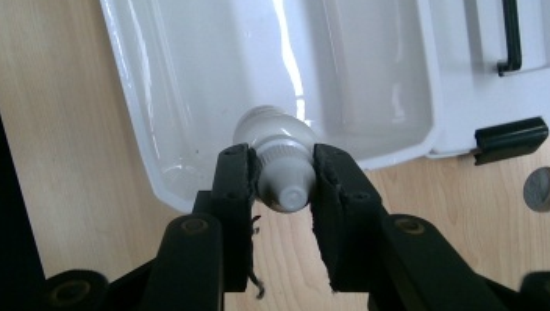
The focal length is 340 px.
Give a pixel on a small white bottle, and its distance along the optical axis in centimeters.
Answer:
[278, 158], 9.7 centimeters

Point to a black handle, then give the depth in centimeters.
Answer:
(510, 21), 31.2 centimeters

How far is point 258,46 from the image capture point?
30.9cm

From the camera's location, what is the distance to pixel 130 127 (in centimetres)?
30.0

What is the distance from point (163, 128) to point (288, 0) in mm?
163

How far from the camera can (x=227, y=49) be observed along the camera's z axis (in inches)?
12.02

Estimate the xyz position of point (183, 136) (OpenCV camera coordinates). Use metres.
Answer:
(-0.084, -0.017, 0.307)

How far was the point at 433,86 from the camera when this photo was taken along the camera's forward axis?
0.682 feet

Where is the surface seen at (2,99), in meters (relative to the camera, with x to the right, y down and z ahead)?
(-0.239, -0.049, 0.281)

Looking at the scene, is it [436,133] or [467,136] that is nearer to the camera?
[436,133]

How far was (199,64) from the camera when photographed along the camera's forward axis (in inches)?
11.91

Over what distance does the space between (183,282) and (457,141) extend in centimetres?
32.5

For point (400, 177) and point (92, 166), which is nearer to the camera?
point (92, 166)

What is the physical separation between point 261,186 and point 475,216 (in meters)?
0.346

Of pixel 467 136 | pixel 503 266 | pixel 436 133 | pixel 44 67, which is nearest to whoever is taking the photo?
pixel 436 133

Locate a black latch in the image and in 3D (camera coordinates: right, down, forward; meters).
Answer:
(511, 138), at (0.218, -0.016, 0.327)

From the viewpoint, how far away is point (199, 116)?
1.009 feet

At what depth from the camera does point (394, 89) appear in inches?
10.21

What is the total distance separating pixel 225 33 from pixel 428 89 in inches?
7.10

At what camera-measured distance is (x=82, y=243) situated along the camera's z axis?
30.5 cm
